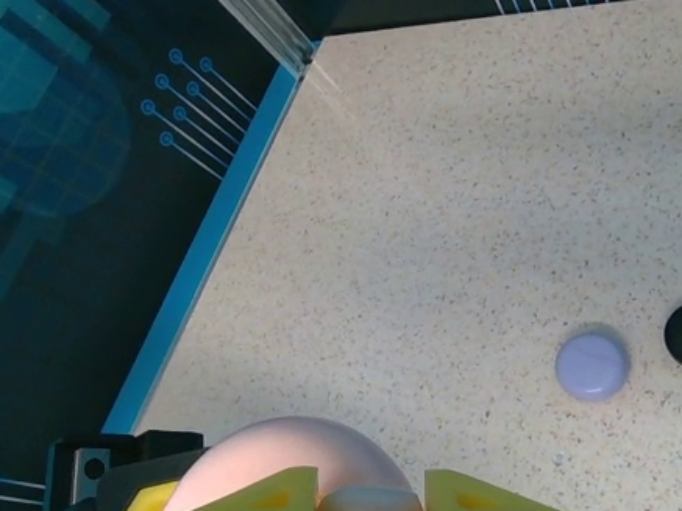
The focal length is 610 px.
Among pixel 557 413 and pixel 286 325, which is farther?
pixel 286 325

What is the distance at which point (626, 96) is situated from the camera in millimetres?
520

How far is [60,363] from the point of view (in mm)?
700

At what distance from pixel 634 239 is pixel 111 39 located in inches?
22.97

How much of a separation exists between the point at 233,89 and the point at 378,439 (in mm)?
519

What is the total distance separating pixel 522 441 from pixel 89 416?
20.75 inches

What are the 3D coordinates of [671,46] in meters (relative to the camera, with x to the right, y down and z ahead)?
(0.284, -0.180, 0.515)

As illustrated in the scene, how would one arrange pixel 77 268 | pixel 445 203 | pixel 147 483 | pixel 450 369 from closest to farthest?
pixel 147 483 < pixel 450 369 < pixel 445 203 < pixel 77 268

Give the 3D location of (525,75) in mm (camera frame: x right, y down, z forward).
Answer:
(180, -175, 594)

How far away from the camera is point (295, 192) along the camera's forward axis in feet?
2.34

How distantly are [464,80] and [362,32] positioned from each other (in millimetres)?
200

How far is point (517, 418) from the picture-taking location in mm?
450

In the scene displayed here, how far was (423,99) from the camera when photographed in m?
0.66

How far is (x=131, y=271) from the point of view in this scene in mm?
751

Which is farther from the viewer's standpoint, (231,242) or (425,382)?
(231,242)

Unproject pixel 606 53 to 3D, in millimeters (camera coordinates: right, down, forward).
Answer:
(242, -184, 551)

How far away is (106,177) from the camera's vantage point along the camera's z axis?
714 millimetres

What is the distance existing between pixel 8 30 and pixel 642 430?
0.67 metres

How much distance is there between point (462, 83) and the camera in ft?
2.09

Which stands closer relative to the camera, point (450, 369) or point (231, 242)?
point (450, 369)

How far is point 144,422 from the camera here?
689 mm

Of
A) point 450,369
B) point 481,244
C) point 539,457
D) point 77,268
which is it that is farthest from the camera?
point 77,268

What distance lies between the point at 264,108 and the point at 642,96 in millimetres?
494
